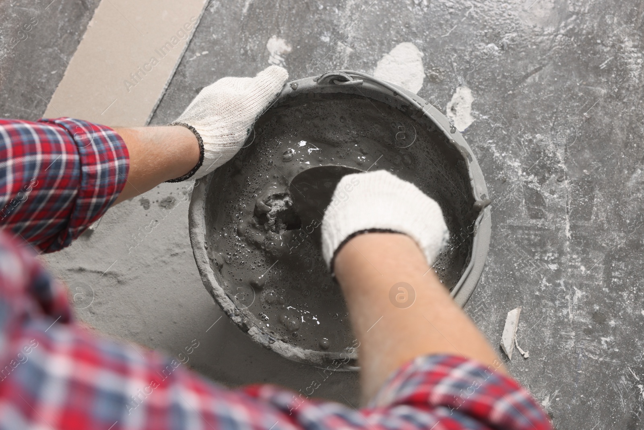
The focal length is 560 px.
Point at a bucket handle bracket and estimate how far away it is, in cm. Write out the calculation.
Pixel: (338, 78)
Edges: (317, 78), (362, 80)
Size in pixels = √((362 - 317)² + (80 - 78)²) = 45 px
Actual size ≈ 4.4 cm
Depth = focal length × actual size / size in pixels = 560 × 4.4 / 45 = 54.8 cm
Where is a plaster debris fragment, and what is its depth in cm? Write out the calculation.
Pixel: (510, 332)
Edges: (507, 357), (514, 309)
Size in pixels = √((514 - 507)² + (357 - 309)²) = 49 px
Actual size ≈ 6.1 cm
Depth = focal length × actual size / size in pixels = 560 × 6.1 / 49 = 69.7 cm
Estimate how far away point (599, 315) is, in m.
0.698
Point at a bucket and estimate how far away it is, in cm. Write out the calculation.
Pixel: (286, 251)
Edges: (214, 300), (441, 114)
Size in pixels = √((441 - 214)² + (300 - 114)²) = 293 px
Actual size ≈ 31.6 cm
Depth = focal length × actual size / size in pixels = 560 × 31.6 / 293 = 60.4 cm
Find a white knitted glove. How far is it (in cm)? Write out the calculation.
Pixel: (382, 212)
Edges: (327, 207), (444, 222)
Size in pixels = √((444 - 327)² + (222 - 207)²) = 118 px
Actual size ≈ 9.3 cm
Depth = focal length × actual size / size in pixels = 560 × 9.3 / 118 = 44.1 cm
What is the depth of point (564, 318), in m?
0.698
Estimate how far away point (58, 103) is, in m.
0.766
